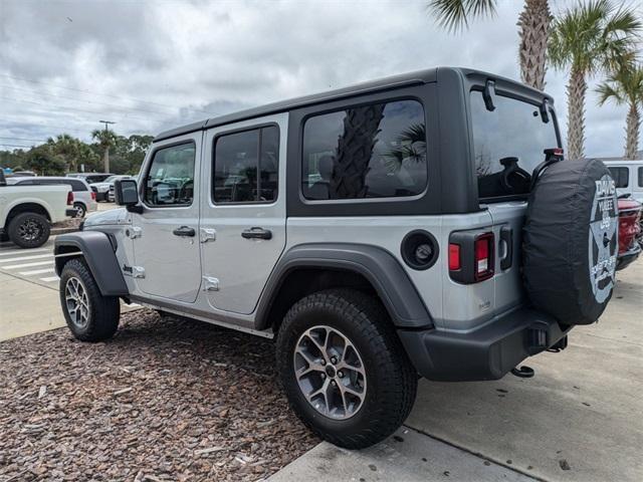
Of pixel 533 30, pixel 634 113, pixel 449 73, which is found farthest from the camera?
pixel 634 113

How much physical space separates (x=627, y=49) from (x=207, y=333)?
11.7 meters

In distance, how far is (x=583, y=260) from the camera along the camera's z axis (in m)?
2.20

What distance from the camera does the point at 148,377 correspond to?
3.53 m

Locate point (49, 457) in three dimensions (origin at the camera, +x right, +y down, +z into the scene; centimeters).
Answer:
(-149, 119, 253)

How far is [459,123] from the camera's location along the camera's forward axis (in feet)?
6.97

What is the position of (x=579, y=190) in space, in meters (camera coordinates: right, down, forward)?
(1.26, -0.25, 2.24)

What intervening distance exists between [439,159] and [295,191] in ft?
2.99

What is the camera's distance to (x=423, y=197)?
219 centimetres

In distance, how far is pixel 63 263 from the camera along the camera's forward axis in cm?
473

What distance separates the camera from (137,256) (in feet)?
12.9

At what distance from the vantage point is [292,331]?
8.63 ft

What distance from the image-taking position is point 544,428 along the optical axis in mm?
2730

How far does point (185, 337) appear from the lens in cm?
447

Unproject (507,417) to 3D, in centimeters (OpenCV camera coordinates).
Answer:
(116, 110, 287)

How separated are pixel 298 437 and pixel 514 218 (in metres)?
1.73

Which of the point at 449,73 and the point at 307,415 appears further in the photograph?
the point at 307,415

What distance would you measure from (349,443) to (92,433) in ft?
5.06

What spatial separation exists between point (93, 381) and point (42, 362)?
0.81m

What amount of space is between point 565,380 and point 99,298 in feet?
12.8

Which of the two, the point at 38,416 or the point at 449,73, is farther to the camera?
the point at 38,416

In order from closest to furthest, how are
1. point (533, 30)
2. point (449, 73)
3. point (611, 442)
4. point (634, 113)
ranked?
1. point (449, 73)
2. point (611, 442)
3. point (533, 30)
4. point (634, 113)

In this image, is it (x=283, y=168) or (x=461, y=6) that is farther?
(x=461, y=6)
